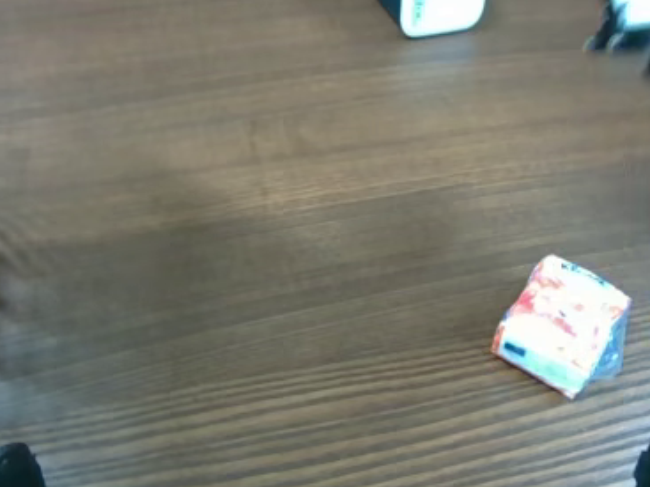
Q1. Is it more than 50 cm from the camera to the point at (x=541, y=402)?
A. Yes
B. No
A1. B. No

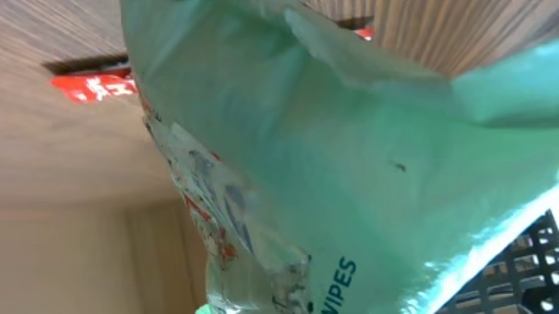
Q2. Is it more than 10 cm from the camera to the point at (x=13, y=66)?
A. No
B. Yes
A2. B. Yes

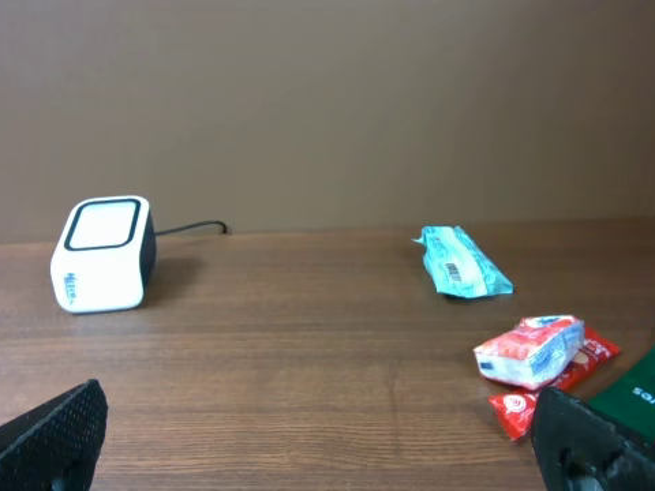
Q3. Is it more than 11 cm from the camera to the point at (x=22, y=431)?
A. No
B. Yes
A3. A. No

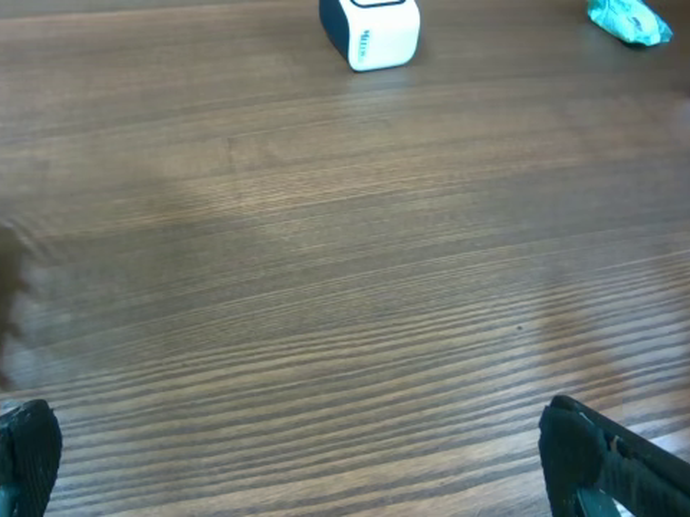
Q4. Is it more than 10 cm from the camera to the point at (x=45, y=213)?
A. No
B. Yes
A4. B. Yes

